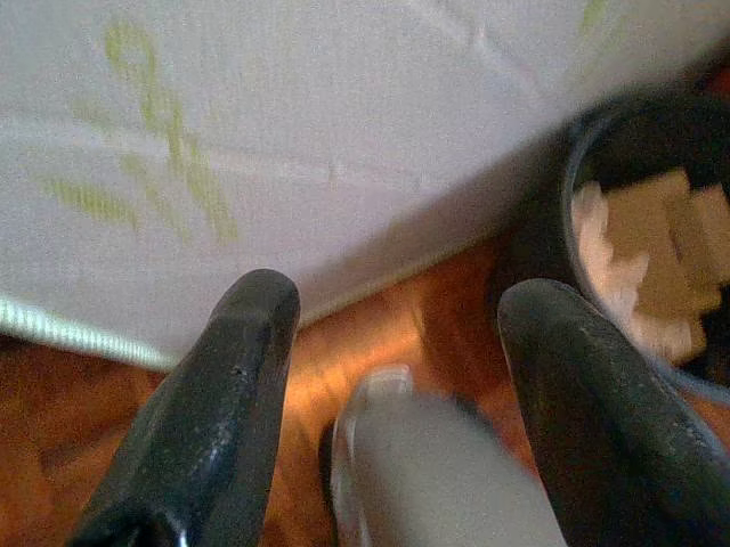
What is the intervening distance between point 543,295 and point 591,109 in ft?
1.139

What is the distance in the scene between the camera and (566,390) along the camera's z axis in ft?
0.236

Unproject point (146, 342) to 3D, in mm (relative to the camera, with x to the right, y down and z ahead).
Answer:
(-169, 53, 353)

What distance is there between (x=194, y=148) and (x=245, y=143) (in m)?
0.023

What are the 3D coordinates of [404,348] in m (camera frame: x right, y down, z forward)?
(0.049, 0.096, 0.598)

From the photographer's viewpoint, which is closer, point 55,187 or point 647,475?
point 647,475

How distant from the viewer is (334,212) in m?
0.309

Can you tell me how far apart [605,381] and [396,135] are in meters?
0.218

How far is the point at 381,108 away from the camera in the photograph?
23.3 cm

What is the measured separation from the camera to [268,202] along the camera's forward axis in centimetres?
25.8

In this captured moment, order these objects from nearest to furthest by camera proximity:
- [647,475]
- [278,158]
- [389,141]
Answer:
[647,475] < [278,158] < [389,141]

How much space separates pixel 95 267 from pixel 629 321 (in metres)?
0.475

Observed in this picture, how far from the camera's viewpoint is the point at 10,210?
0.592ft

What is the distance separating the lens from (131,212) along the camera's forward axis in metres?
0.213

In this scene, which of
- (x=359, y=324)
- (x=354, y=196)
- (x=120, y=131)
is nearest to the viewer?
(x=120, y=131)

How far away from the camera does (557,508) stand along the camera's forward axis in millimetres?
78

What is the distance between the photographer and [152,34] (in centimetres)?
14.4

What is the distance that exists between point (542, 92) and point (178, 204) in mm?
240

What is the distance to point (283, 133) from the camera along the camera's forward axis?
0.700 ft

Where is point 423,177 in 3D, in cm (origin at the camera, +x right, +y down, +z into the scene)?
(4.1, -6.9, 32.8)

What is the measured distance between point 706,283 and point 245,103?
1.547 ft

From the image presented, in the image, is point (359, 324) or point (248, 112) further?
point (359, 324)

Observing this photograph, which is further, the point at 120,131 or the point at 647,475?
the point at 120,131
